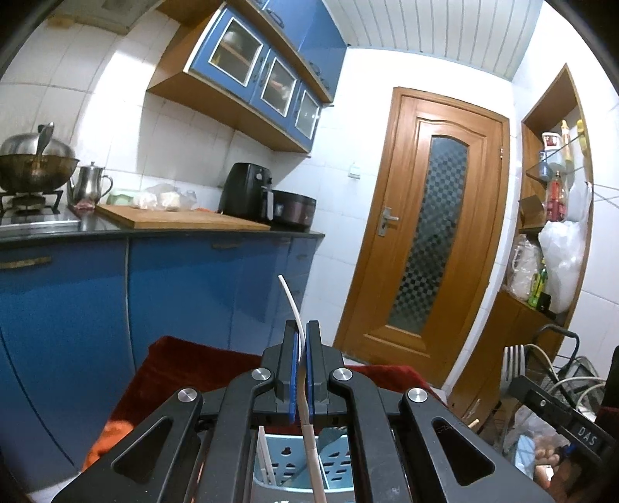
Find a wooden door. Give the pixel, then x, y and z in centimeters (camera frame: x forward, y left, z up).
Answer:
[430, 240], at (130.4, -76.2, 14.8)

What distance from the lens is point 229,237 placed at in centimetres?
78.4

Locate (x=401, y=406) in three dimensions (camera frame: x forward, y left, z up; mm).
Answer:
(64, -32, -46)

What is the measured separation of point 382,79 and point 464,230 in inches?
46.78

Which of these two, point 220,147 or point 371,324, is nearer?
point 220,147

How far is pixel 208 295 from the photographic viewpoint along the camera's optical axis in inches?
30.46

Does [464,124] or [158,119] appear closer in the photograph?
[158,119]

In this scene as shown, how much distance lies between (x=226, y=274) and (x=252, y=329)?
0.411m

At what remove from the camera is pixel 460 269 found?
1231mm

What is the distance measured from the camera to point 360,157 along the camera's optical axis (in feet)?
4.616

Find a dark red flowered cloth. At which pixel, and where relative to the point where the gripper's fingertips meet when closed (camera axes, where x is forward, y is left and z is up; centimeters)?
[186,360], offset (23.8, 21.2, -13.7)

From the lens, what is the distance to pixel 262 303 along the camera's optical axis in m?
1.134

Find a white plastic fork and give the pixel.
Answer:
(294, 310)

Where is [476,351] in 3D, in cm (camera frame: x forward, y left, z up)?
(107.9, -102.1, -51.2)

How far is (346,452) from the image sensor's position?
18.9 centimetres

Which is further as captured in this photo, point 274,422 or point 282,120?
point 282,120

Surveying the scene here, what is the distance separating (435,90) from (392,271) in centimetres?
131.7

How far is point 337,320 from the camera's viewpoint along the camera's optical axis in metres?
1.589

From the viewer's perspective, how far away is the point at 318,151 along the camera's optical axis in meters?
1.506

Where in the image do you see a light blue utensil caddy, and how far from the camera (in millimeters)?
(286,461), 178 millimeters

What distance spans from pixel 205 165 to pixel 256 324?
884mm
